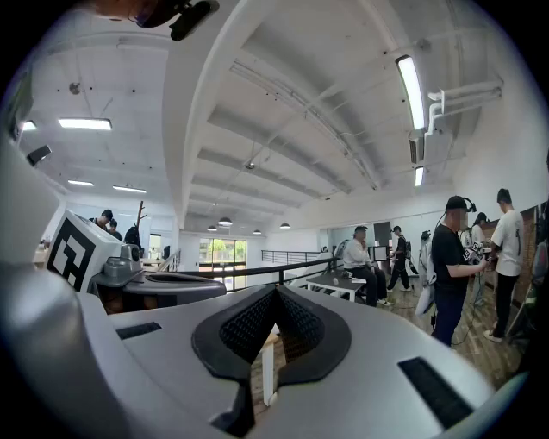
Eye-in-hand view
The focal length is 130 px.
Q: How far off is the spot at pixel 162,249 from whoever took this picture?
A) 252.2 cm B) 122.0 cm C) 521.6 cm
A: C
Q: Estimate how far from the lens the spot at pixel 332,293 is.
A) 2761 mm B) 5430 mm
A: A
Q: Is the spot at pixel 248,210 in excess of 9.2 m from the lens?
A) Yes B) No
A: B
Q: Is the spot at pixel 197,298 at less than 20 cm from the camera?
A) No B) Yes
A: B
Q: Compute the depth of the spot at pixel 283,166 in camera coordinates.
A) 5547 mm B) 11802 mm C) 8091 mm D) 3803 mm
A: D
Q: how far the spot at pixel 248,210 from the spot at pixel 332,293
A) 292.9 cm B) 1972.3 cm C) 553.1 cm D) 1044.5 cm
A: C
